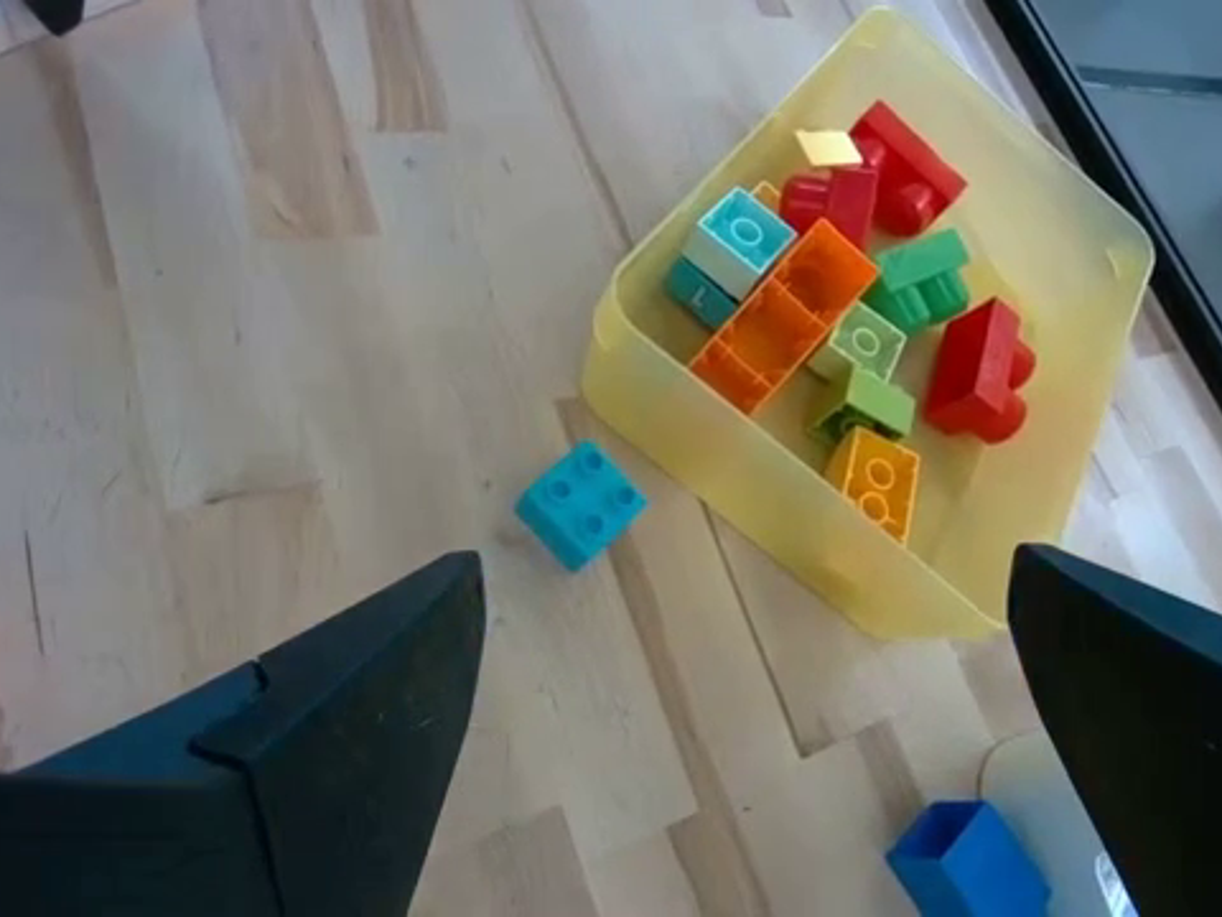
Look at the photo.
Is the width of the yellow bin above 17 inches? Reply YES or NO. NO
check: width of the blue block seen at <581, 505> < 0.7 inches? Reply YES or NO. NO
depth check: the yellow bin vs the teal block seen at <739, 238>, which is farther the yellow bin
